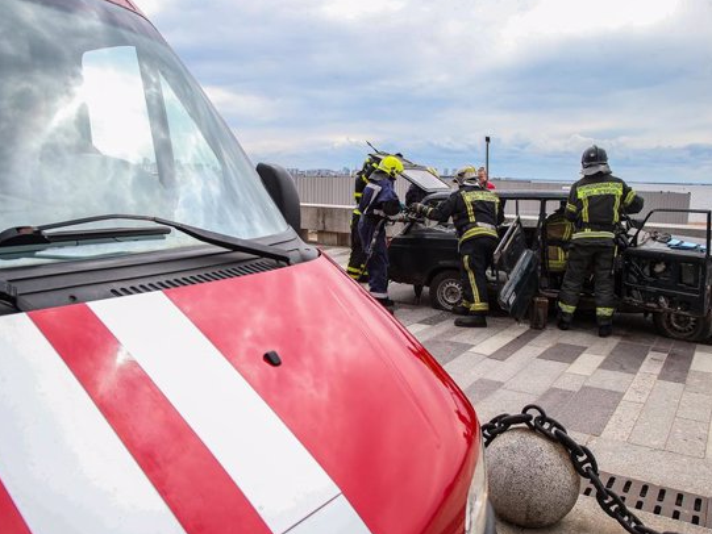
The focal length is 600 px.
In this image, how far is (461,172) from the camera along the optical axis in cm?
754

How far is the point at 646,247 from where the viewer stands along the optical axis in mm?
6743

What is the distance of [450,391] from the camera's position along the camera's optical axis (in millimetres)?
1830

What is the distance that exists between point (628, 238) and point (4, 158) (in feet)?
21.7

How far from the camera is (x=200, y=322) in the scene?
4.71 ft

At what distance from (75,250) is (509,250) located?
19.0ft

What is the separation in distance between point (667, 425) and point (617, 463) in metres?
0.89

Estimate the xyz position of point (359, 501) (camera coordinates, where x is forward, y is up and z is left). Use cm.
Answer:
(123, -48, -1)

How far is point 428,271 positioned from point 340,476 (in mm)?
6910

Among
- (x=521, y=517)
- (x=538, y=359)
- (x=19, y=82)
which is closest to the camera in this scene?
(x=19, y=82)

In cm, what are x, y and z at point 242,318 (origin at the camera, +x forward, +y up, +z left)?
(153, -13, 29)

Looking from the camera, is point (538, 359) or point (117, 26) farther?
point (538, 359)

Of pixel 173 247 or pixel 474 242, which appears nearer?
pixel 173 247

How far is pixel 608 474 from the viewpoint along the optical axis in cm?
374

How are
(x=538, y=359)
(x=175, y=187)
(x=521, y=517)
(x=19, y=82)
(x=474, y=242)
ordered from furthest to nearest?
(x=474, y=242), (x=538, y=359), (x=521, y=517), (x=175, y=187), (x=19, y=82)

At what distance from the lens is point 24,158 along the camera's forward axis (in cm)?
157

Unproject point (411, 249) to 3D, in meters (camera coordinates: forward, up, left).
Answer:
(8.09, 0.24, -0.73)

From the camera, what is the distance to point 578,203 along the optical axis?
22.0 ft

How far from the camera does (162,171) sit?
1.96 m

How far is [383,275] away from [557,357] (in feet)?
8.73

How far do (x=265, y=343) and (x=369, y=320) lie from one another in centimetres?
45

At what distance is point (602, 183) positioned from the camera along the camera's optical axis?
21.8ft

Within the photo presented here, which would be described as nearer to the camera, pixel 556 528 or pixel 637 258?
pixel 556 528
